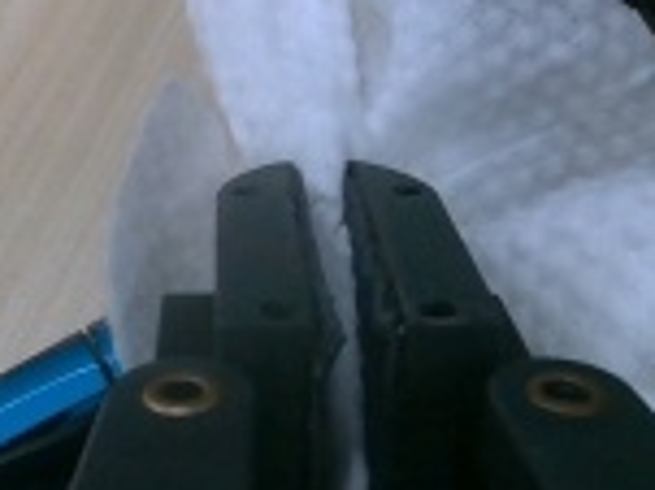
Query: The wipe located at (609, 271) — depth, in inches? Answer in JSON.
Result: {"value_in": 3.7}
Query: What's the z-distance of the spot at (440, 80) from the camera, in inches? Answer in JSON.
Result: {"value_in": 3.9}
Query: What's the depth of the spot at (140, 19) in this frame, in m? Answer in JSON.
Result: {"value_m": 0.171}
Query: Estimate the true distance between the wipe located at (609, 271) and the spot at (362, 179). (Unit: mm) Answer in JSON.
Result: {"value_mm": 25}
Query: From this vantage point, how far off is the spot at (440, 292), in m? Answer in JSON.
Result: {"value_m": 0.076}
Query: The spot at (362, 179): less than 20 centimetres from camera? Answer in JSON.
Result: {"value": true}
